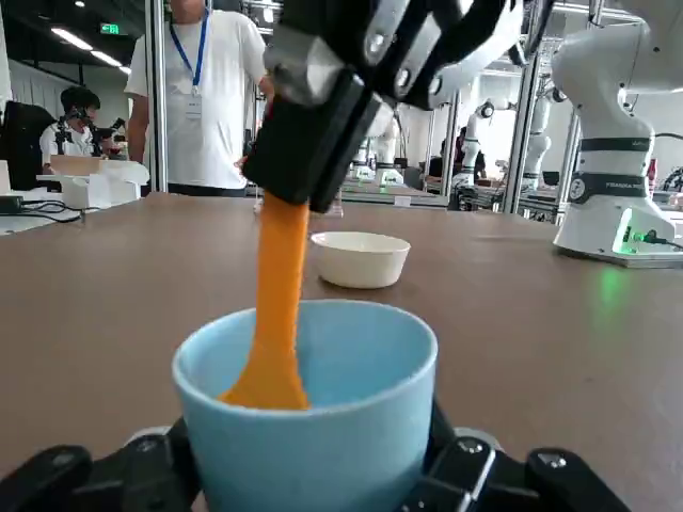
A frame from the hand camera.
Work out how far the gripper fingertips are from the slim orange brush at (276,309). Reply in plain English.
The distance separating the slim orange brush at (276,309) from the fingertips is 5.7 centimeters.
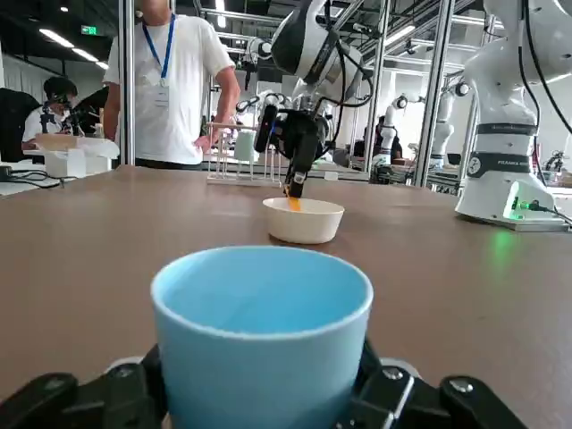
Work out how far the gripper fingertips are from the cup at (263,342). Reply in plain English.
The distance separating the cup at (263,342) from the fingertips is 7.7 centimeters.
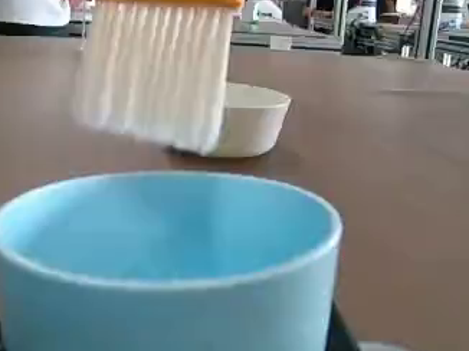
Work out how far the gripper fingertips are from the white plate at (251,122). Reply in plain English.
The distance separating the white plate at (251,122) from the fingertips is 29.7 centimeters.
